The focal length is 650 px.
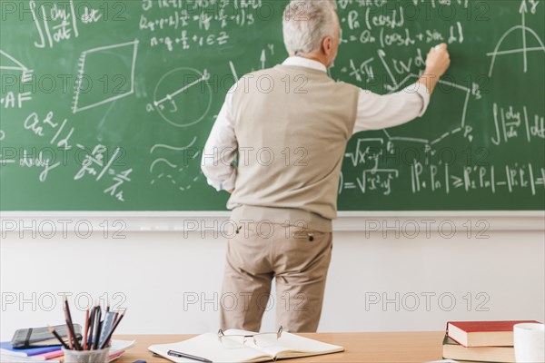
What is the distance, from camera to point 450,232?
3.04 meters

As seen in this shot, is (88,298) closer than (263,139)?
No

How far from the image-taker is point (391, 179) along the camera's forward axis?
3.00 metres

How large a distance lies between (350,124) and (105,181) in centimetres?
116

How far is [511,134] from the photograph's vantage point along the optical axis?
303 centimetres

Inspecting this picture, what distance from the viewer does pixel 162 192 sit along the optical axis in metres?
2.96

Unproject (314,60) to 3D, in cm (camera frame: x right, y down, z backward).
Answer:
(17, -47, -255)

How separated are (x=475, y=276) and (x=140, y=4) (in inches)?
78.6

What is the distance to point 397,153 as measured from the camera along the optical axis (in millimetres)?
2996

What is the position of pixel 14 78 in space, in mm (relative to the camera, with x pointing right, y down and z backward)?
(-1162, -465, -2949)

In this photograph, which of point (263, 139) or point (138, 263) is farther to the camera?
point (138, 263)

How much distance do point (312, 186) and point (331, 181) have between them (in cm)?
10

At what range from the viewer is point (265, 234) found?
2408 mm

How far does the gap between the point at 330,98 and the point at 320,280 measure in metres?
0.69

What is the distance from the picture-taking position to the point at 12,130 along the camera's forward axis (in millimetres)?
2943

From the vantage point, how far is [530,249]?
10.1 feet

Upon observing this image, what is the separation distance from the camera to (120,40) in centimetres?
296

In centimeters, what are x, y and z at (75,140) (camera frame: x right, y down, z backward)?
(-89, -19, -296)

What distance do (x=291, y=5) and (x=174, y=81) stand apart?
0.66m

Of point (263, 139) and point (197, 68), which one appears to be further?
point (197, 68)

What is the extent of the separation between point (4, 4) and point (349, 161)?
67.4 inches
